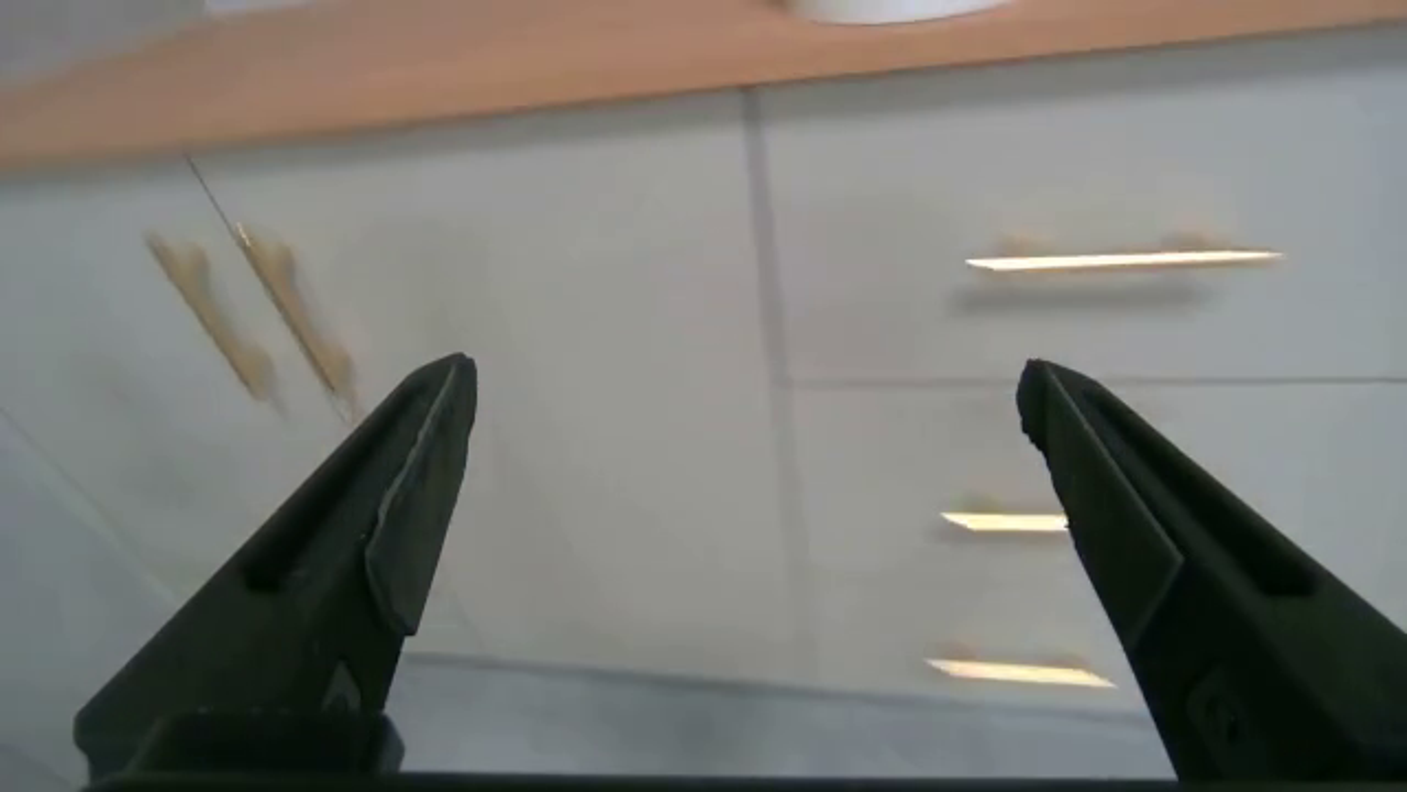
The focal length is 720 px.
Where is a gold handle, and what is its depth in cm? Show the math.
Pixel: (183, 262)
Edge pixels: (174, 249), (270, 384)
Span in the image = √((270 - 174)² + (384 - 249)²) = 166 px
Physical span ≈ 12.6 cm
Distance from the camera = focal length · physical span / span in the image = 720 · 12.6 / 166 = 54.7 cm
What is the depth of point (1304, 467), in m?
0.507
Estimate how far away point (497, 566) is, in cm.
73.6
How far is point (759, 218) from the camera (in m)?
0.453
